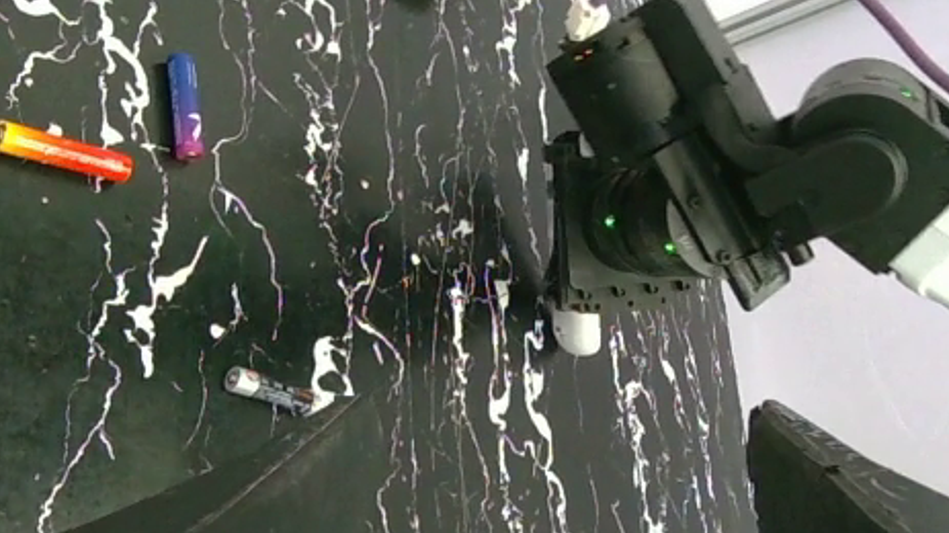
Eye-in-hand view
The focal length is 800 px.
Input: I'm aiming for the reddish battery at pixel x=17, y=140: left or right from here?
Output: left
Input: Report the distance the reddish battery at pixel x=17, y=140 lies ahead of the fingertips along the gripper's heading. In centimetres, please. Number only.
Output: 12.6
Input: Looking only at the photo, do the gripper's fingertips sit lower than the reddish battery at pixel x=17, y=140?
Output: yes
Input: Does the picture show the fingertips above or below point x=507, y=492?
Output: above
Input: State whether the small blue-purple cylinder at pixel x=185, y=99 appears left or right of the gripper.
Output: left
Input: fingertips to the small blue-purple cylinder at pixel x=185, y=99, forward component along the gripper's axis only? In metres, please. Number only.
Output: 0.189
